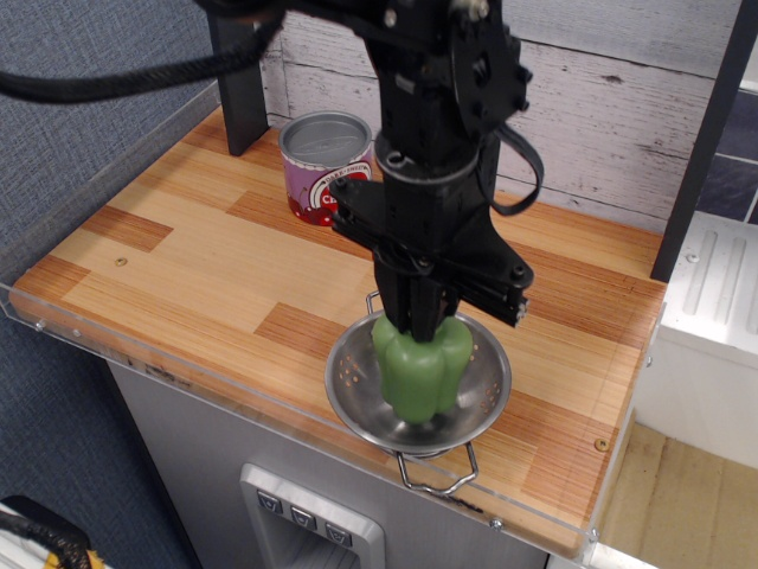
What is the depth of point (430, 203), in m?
0.277
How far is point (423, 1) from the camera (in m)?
0.198
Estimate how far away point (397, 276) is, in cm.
32.5
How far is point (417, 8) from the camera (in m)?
0.198
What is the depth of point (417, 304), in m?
0.325
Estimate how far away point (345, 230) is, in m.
0.341
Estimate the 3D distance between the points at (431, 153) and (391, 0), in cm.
7.3
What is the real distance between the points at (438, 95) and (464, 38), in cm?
2.6
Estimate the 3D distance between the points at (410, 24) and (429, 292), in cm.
13.7
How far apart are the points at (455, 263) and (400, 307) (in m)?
0.058
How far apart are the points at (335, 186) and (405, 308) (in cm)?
7.0
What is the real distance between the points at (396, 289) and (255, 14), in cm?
18.4
